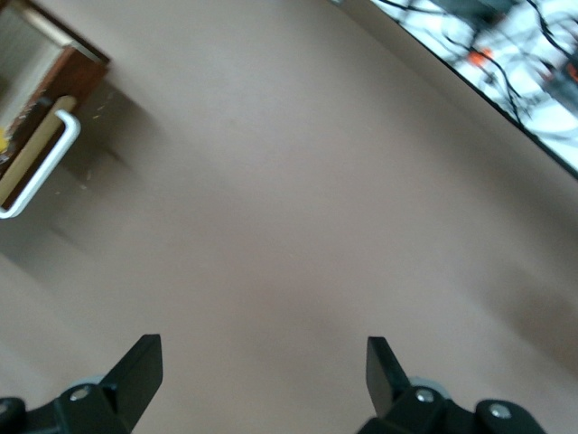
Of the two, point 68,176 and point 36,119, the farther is point 68,176.
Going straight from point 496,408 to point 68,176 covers 69 cm.
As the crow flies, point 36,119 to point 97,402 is 46 cm.
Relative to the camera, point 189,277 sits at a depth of 61 cm.
